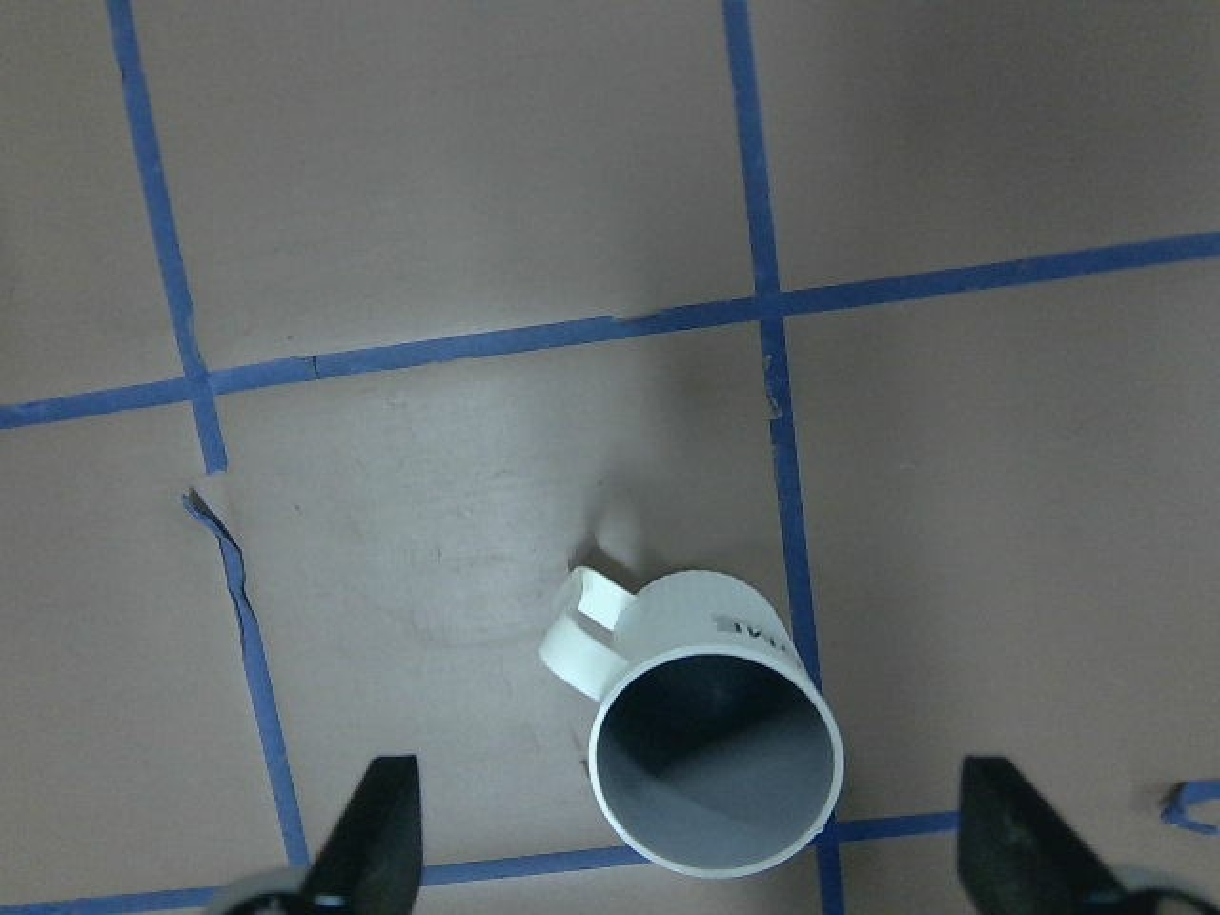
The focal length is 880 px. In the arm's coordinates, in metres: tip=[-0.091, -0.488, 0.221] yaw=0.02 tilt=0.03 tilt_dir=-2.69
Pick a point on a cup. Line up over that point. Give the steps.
Cup: at (731, 786)
Spot straight below the gripper: (660, 530)
Offset right in the picture ≈ 0.025 m
Offset up in the picture ≈ -0.094 m
Picture right, in the arm's axes = (cos(yaw), sin(yaw)) = (cos(0.02), sin(0.02)) = (1.000, 0.020)
Picture up, in the arm's axes = (-sin(yaw), cos(yaw)) = (-0.020, 1.000)
Move = offset right × picture right + offset up × picture up = 0.025 × (1.000, 0.020) + (-0.094) × (-0.020, 1.000) = (0.027, -0.093) m
Target = tip + move = (-0.091, -0.488) + (0.027, -0.093) = (-0.064, -0.581) m
Distance to move = √(0.027² + (-0.093)²) = 0.097 m
Lined up to begin with (within 0.02 m)? 0.097 ≥ 0.02, so no
